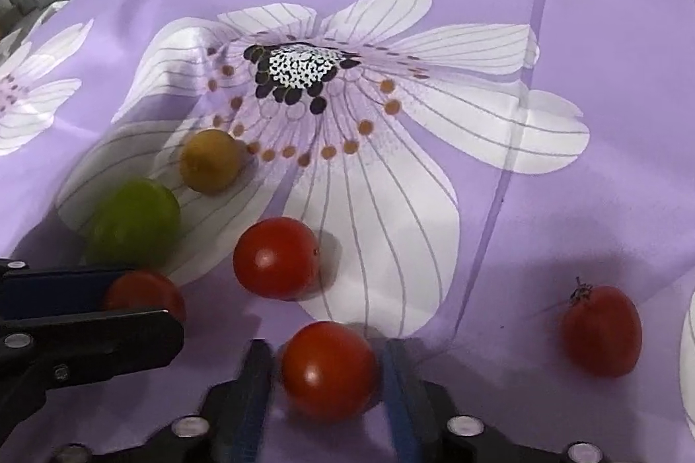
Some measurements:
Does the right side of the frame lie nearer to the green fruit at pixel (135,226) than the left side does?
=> No.
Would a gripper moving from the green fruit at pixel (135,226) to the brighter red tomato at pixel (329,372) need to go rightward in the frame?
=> Yes.
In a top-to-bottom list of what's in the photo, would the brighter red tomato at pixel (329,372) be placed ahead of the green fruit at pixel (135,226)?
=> No.
